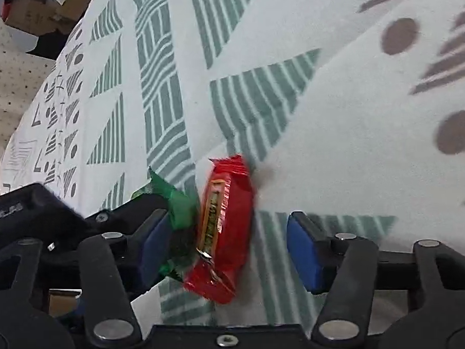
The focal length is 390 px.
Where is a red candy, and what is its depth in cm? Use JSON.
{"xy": [223, 225], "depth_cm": 16.3}
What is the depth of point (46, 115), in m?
0.517
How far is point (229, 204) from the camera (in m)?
0.165
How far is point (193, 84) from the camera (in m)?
0.234
